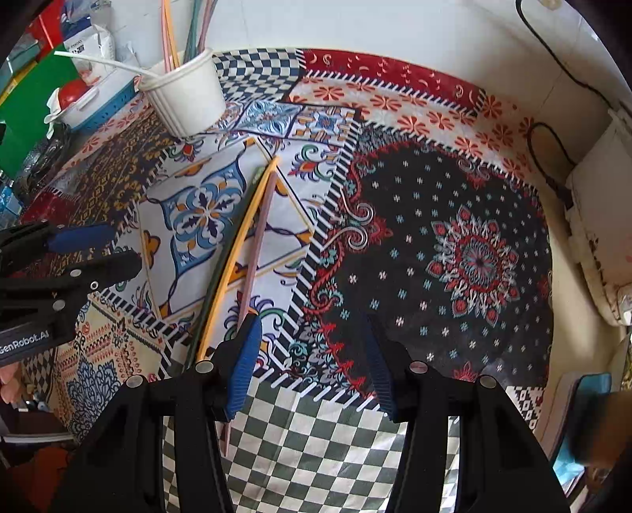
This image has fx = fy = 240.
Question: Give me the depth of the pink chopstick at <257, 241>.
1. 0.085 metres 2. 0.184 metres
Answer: 2

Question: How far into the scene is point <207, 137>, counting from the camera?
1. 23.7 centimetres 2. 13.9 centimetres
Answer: 1

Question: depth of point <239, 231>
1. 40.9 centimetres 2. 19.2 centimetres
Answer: 2

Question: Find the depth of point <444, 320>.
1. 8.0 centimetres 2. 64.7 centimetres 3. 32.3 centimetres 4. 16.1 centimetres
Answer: 4

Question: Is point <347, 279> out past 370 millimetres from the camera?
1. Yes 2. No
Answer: 2

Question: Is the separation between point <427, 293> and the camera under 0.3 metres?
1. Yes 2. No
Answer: 1

